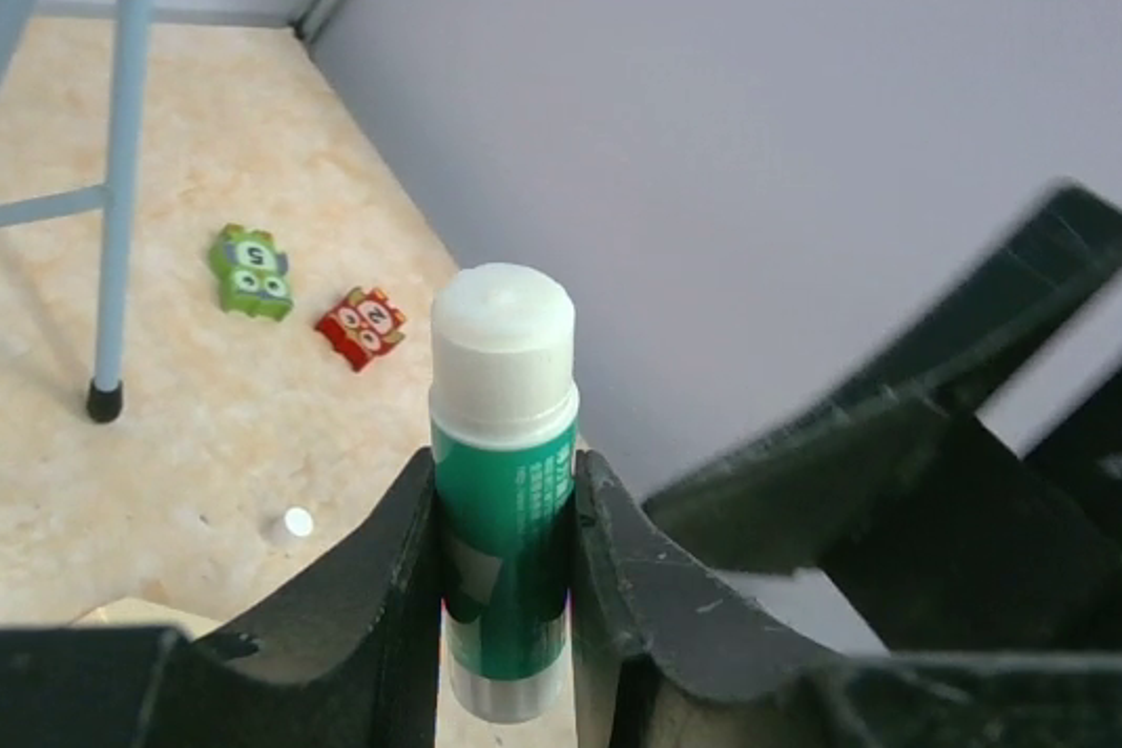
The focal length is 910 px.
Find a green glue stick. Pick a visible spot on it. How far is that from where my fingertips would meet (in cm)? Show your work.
Where the fingertips would meet: at (510, 473), depth ≈ 14.9 cm
Green glue stick: at (505, 314), depth ≈ 10.9 cm
Ahead = object depth - fingertip depth = 10.9 - 14.9 = -4.0 cm
Right of the fingertips ≈ -0.1 cm
Down from the fingertips ≈ -2.4 cm
Straight-line distance = sqrt(ahead^2 + right^2 + down^2) = sqrt((-4.0)^2 + (-0.1)^2 + (-2.4)^2) = 4.7 cm
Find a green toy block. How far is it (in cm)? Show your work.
Location: (251, 269)
Edges: (216, 274), (287, 270)
Apparent span = sqrt((287 - 216)^2 + (274 - 270)^2) = 71 px
Physical span ≈ 5.1 cm
Depth = focal length * physical span / apparent span = 910 * 5.1 / 71 = 65.4 cm
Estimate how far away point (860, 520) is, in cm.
20.5
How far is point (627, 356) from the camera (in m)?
0.86
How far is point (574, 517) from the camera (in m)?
0.13
